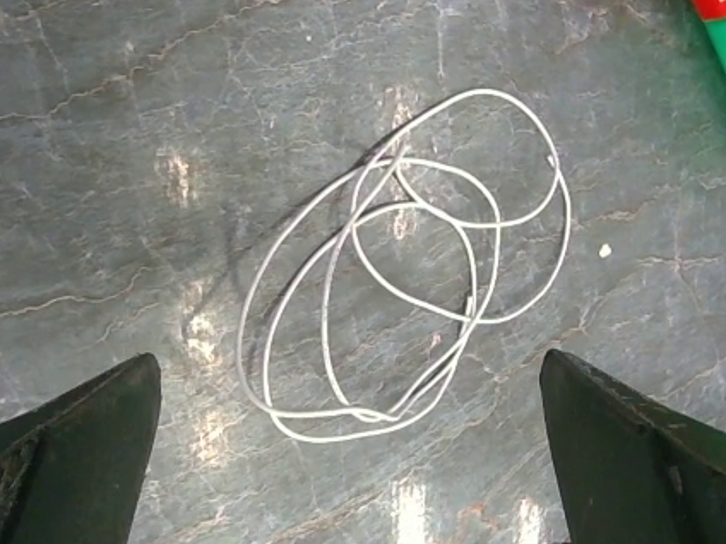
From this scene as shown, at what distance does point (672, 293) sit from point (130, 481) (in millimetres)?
292

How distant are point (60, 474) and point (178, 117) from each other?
122mm

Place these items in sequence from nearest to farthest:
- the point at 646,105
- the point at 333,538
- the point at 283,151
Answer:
the point at 283,151 < the point at 333,538 < the point at 646,105

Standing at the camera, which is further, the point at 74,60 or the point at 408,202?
the point at 408,202

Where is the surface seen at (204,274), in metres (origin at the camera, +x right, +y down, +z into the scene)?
(-0.049, 0.001, 0.209)

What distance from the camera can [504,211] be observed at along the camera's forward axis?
267 mm

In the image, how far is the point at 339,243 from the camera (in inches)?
9.09

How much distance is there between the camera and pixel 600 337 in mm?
316

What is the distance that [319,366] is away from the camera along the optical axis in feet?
0.780

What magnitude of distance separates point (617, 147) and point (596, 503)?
21.5 centimetres

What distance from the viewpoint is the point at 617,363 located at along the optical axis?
0.327 meters

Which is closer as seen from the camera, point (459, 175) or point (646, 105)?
point (459, 175)

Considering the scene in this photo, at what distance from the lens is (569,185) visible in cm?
28.4

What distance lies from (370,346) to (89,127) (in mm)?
121

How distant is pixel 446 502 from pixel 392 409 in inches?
2.37

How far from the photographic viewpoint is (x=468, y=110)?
0.815 ft

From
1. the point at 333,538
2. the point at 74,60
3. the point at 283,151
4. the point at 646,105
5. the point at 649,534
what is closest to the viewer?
the point at 649,534

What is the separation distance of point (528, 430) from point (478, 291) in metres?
0.078

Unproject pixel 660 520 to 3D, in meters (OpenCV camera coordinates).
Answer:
(0.041, 0.034, 0.091)

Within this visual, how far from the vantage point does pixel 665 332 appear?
342mm

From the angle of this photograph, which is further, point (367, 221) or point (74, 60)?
point (367, 221)

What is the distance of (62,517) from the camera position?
9.9cm

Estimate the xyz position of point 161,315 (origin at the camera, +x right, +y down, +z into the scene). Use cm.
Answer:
(-6.2, 1.3, 20.4)
